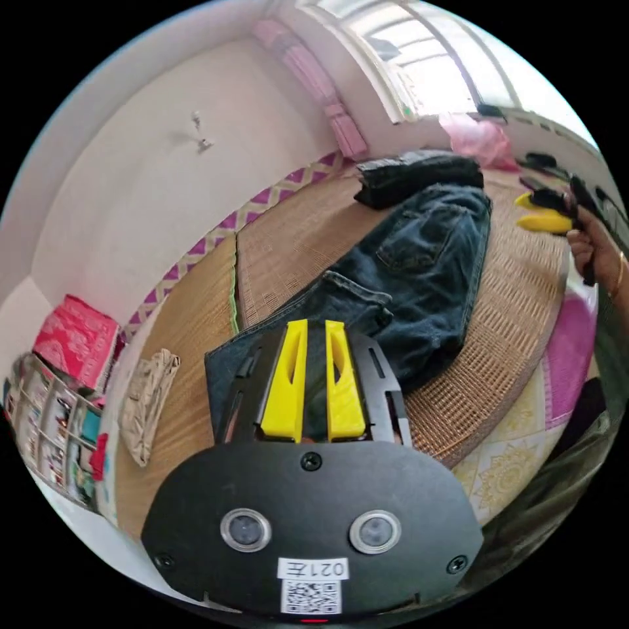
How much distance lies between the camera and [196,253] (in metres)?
1.855

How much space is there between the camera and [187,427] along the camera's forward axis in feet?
1.563

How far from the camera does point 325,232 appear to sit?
0.869 meters

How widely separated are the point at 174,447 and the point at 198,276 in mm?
1473

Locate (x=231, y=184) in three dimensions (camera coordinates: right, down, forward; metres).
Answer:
(-0.944, -1.527, 1.610)

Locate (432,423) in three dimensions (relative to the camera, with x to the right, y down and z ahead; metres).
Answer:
(0.202, 0.178, 0.255)

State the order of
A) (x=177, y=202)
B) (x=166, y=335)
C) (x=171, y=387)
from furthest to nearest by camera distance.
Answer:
(x=177, y=202), (x=166, y=335), (x=171, y=387)

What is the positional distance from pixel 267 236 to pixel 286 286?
2.413 feet

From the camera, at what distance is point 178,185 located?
4.396ft

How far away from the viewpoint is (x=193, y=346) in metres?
0.757

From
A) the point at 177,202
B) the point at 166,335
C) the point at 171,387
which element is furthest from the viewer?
the point at 177,202

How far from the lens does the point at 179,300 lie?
52.90 inches

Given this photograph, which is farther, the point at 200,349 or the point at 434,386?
the point at 200,349

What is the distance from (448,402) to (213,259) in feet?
6.458

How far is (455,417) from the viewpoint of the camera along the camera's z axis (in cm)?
24.1

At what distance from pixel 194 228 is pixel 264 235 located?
3.786ft

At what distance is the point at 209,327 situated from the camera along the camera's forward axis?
78.2 centimetres

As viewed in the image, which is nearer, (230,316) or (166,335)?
(230,316)

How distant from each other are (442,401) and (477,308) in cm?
22.9

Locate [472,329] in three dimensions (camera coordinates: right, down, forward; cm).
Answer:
(33.2, 1.8, 30.9)

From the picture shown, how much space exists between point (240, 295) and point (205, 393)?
1.567 feet

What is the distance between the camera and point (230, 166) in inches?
58.15

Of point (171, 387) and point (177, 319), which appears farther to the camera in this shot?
point (177, 319)
